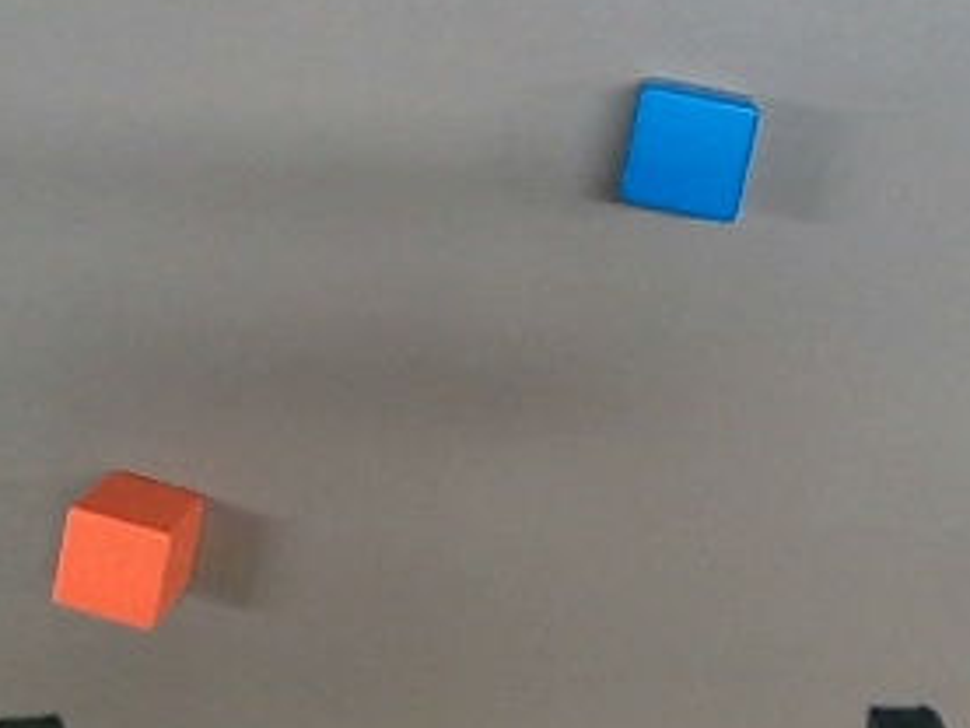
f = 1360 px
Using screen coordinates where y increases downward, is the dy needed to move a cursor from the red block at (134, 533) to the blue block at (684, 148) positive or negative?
negative

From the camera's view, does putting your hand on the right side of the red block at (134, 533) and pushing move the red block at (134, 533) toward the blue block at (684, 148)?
no

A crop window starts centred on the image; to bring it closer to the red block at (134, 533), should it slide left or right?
left

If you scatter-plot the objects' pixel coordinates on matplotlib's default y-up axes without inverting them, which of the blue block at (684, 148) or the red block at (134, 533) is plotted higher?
the red block

